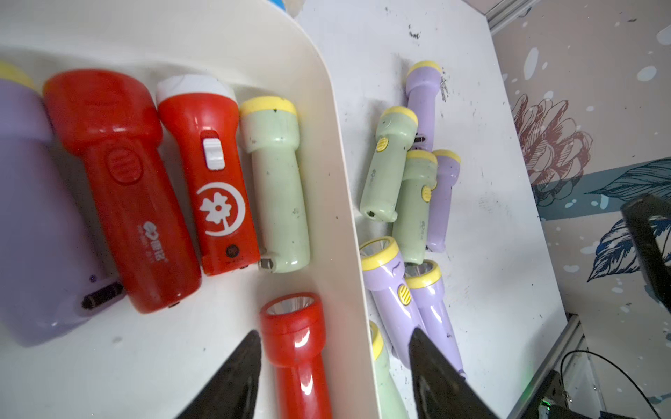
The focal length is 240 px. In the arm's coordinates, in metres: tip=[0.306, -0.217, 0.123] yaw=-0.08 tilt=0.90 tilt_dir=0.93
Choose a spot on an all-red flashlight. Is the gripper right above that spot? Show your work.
All-red flashlight: pixel (292, 316)
Going straight down, the gripper lands at: (270, 312)
Error right in the picture ≈ 0.011 m
Error up in the picture ≈ -0.001 m
Picture right, in the arm's axes = (cos(yaw), sin(yaw)) = (cos(-0.08), sin(-0.08)) = (0.997, -0.080)
Picture up, in the arm's axes = (-sin(yaw), cos(yaw)) = (0.080, 0.997)
Move = error right * picture right + error up * picture up = 0.011 * (0.997, -0.080) + (-0.001) * (0.080, 0.997) = (0.011, -0.002) m
Target = tip + move = (0.306, -0.217) + (0.011, -0.002) = (0.317, -0.219) m
Length of the move = sqrt(0.011^2 + (-0.002)^2) = 0.011 m
Lined up (within 0.02 m)? 0.011 < 0.02, so yes
